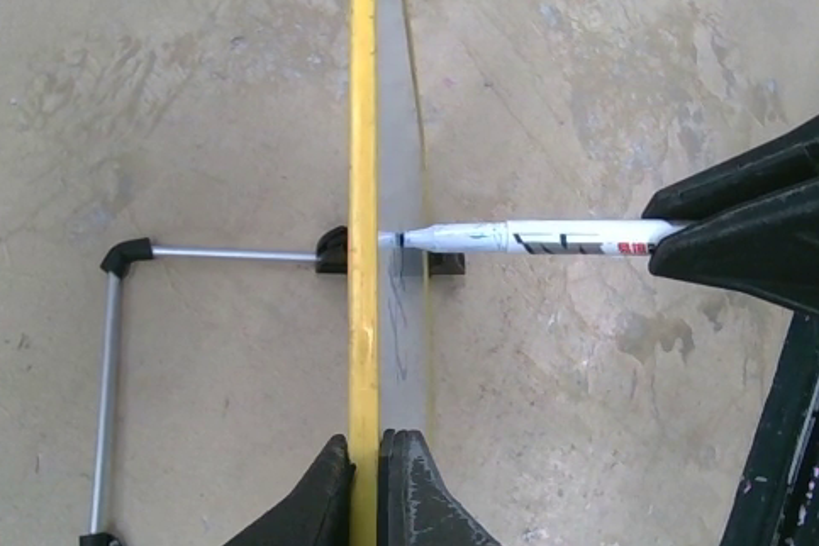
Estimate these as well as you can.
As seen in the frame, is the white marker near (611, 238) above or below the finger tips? Above
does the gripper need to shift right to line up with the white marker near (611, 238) Yes
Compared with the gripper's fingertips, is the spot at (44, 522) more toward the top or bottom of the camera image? Bottom
